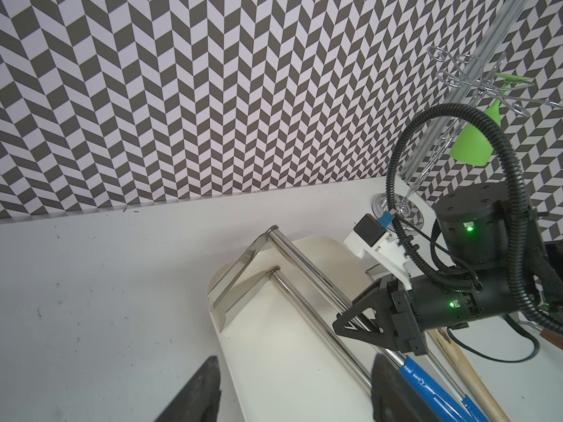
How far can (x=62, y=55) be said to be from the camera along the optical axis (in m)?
0.347

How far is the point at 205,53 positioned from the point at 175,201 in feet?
1.010

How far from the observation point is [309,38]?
1.545 ft

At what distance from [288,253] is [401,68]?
554 mm

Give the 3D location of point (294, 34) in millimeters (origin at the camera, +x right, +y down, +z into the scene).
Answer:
(25, -304, 455)

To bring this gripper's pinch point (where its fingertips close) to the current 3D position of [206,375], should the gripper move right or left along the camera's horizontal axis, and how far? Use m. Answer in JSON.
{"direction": "left", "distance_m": 0.026}

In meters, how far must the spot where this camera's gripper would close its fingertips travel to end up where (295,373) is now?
0.312

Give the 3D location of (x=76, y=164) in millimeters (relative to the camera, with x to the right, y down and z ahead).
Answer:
(-376, -79, 437)

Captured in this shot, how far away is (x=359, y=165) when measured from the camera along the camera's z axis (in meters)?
0.770

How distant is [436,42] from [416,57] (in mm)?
53

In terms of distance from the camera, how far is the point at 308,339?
0.387 m

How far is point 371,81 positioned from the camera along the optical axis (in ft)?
1.950

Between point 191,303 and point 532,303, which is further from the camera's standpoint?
point 191,303

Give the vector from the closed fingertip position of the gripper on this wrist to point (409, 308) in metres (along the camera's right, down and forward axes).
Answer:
(0.132, 0.040, 0.148)

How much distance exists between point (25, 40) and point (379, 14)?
579mm

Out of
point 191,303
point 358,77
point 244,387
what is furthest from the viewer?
point 358,77

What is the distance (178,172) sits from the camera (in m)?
0.533

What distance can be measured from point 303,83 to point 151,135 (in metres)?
0.327

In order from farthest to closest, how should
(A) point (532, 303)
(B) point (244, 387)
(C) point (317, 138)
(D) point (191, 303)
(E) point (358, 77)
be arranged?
(C) point (317, 138) > (E) point (358, 77) > (D) point (191, 303) > (B) point (244, 387) > (A) point (532, 303)

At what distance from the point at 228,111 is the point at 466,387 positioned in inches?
24.23

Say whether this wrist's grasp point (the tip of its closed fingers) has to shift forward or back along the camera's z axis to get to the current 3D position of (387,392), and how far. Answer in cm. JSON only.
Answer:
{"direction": "back", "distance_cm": 2.2}

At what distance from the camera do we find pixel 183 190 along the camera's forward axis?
0.566m

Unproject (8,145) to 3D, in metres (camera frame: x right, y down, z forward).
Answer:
(-0.432, -0.096, 0.381)

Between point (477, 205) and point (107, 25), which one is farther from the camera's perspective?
point (107, 25)

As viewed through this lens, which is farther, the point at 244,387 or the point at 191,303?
the point at 191,303

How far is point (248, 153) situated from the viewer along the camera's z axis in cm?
57.9

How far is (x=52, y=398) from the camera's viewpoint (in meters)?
0.277
